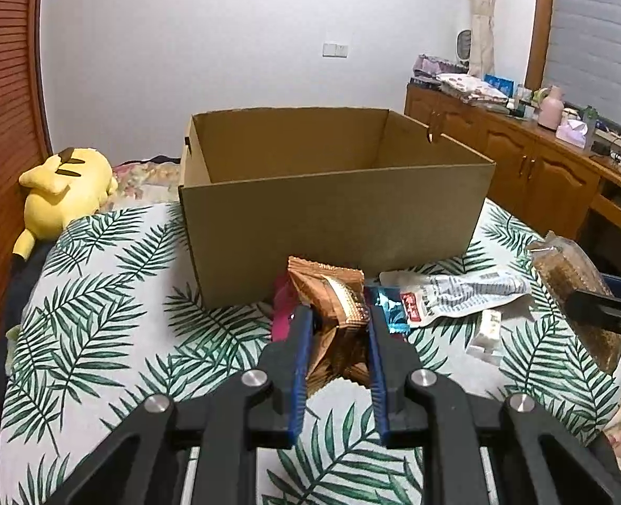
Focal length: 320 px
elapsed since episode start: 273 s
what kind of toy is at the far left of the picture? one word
Pikachu

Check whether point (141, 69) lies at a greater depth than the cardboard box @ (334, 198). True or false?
True

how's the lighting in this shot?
bright and fairly even

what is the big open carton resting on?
The carton is resting on a bed with a leaf-print cover.

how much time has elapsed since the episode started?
273 s have elapsed since the episode started.

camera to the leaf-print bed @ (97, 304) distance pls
About 10.7 inches

